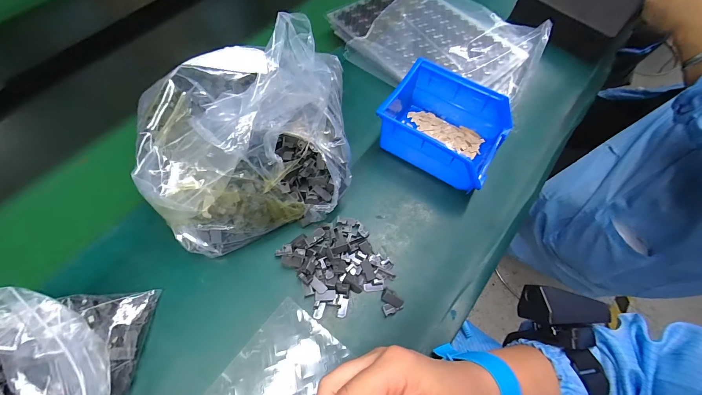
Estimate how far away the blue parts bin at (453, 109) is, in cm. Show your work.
Opposite edges: (389, 95), (496, 150)
Physical size ~ 14.7 cm
Size in the image = sqrt((496 - 389)**2 + (150 - 95)**2) = 120 px
Focal length ~ 300 px
Depth = focal length * physical size / size in the image = 300 * 14.7 / 120 = 36.8 cm
